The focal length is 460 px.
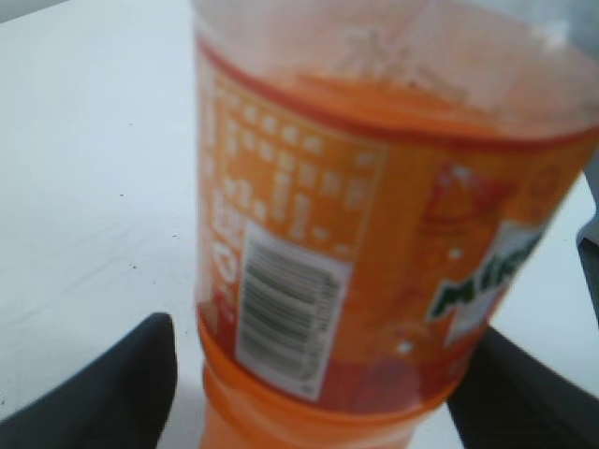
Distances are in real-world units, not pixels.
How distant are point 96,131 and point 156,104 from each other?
0.190 ft

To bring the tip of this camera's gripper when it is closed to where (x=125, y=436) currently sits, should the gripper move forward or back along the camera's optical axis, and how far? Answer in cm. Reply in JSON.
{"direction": "back", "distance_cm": 3.1}

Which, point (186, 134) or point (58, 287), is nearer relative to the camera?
point (58, 287)

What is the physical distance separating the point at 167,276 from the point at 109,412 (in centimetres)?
14.5

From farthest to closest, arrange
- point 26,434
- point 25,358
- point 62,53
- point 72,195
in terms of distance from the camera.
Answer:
1. point 62,53
2. point 72,195
3. point 25,358
4. point 26,434

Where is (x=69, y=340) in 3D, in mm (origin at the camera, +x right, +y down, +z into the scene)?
(-92, 53, 186)

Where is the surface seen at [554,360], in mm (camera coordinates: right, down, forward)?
(119, 71, 217)

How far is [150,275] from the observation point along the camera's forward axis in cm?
22.2

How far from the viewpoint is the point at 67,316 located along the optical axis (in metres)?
0.196

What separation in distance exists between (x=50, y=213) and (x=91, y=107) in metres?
0.121

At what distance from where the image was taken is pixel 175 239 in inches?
9.58

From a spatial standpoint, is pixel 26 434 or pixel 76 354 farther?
pixel 76 354

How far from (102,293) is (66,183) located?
0.298 ft

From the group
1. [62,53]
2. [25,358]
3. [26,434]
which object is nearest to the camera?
[26,434]

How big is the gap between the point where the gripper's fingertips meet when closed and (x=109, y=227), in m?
0.163

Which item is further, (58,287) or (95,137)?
(95,137)

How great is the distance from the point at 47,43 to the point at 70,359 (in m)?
0.339

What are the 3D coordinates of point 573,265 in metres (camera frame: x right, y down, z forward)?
(0.162, 0.033, 0.274)

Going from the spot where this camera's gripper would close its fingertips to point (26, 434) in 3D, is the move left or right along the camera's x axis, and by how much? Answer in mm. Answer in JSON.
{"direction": "left", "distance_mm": 44}

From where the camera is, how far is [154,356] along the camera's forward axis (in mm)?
102

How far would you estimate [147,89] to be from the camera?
0.373 metres

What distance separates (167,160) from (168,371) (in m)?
0.210

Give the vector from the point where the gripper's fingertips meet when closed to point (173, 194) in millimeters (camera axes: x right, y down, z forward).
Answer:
(-78, -44, 154)

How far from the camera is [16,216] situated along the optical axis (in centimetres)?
24.0

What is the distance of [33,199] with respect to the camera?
253 millimetres

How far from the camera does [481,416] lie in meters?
0.098

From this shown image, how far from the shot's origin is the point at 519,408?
0.082 metres
